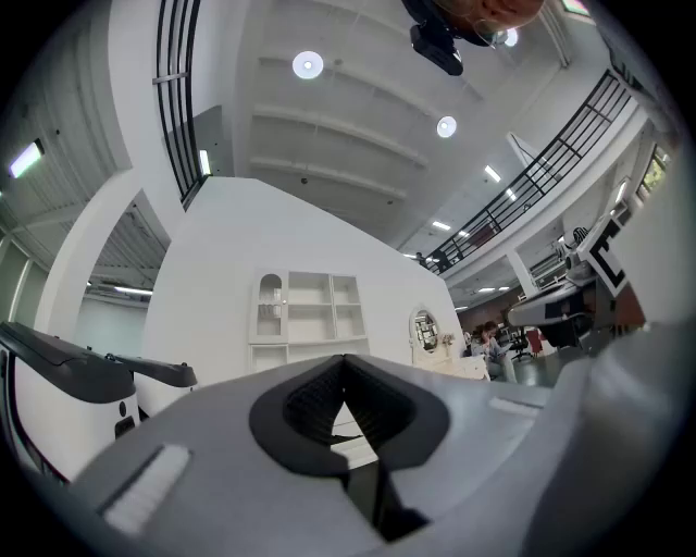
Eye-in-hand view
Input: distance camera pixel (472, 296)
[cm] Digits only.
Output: 568.9
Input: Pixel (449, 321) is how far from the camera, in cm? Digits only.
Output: 231.4
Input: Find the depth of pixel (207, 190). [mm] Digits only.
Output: 1824
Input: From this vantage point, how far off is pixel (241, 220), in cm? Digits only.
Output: 180.0
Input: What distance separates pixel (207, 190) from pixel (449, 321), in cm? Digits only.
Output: 420.2
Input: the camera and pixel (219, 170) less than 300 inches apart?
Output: Yes
